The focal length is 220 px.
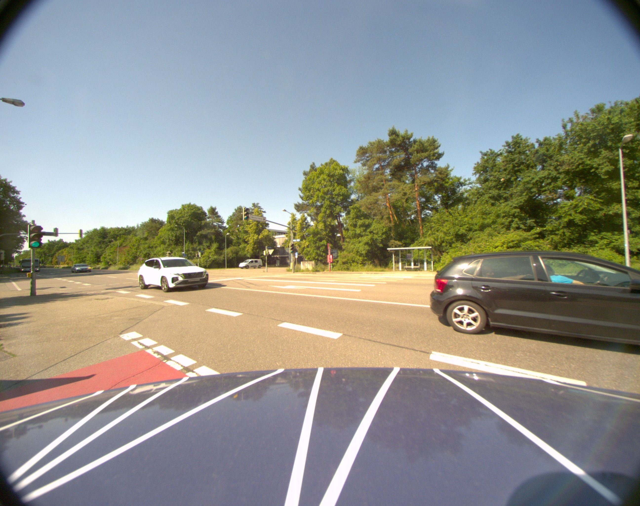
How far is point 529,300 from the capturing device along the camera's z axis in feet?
11.0

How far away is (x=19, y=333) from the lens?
537 cm

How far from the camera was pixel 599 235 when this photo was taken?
64.7 feet

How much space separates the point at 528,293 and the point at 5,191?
72341mm

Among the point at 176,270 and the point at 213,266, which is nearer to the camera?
the point at 176,270

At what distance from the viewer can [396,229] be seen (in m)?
29.1

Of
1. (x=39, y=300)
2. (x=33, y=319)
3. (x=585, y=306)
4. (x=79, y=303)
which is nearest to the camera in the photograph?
(x=585, y=306)

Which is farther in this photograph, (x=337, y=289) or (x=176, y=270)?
(x=176, y=270)

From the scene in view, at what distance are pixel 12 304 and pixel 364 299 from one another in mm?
14556

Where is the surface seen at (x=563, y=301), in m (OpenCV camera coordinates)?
(3.40, 0.64, 3.15)

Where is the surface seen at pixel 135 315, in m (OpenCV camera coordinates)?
(-5.56, 1.79, 6.73)

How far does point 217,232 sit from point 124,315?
55.1 metres

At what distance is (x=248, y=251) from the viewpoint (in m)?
52.9

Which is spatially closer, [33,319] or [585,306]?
[585,306]

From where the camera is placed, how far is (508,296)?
3.47 metres

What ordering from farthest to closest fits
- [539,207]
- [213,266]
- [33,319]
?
[213,266] → [539,207] → [33,319]

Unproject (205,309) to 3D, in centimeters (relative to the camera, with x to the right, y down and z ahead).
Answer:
(-368, 173, 716)

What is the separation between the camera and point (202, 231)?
51.5 metres

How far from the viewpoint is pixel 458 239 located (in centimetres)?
2313

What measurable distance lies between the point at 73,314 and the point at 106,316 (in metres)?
1.40

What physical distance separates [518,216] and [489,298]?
26474mm

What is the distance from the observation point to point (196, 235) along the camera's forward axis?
5388 centimetres

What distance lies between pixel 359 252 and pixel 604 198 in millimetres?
21235
